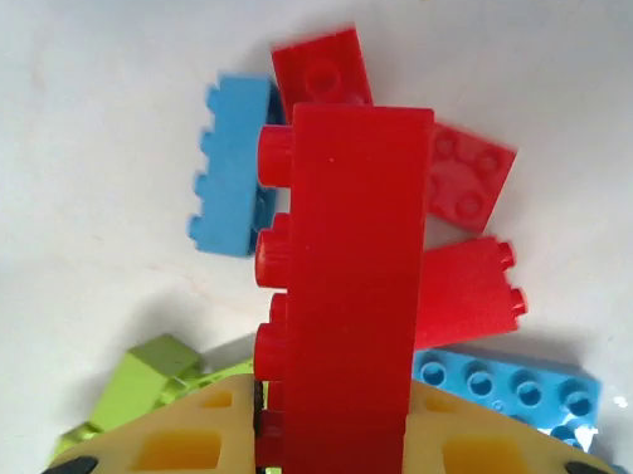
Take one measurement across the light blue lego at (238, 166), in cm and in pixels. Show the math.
Actual size ≈ 6.3 cm
Edges: (226, 255), (251, 77)
Size in the image = √((251 − 226)² + (255 − 77)²) = 180 px
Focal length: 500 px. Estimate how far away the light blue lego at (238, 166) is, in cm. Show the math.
Depth = focal length × actual size / size in the image = 500 × 6.3 / 180 = 17.5 cm
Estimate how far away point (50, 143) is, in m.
0.218
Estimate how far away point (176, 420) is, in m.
0.073
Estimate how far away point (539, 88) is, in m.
0.186
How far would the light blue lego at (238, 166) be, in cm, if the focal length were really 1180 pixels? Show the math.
Depth = focal length × actual size / size in the image = 1180 × 6.3 / 180 = 41.3 cm
